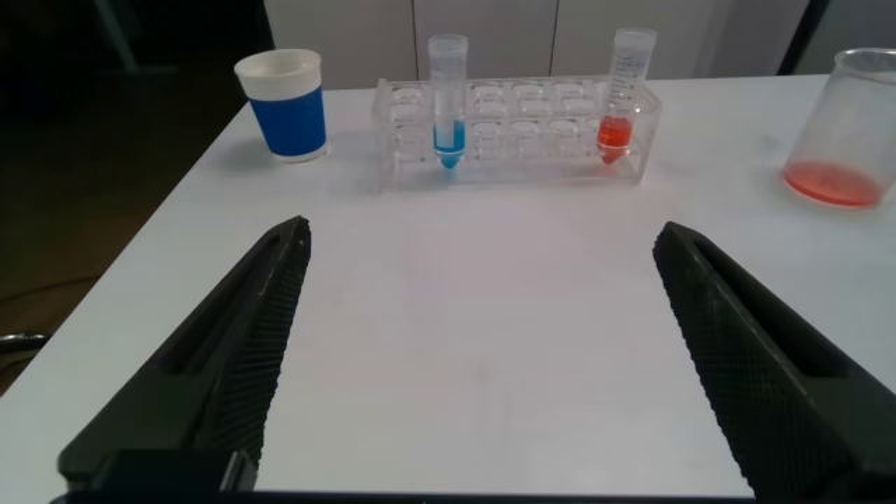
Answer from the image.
Input: The blue paper cup width?
Output: Close to 64 mm.
Input: How far does the blue paper cup extend at its longest?
Output: 108 mm, roughly.
Input: distance from camera to the blue paper cup?
Output: Close to 410 mm.
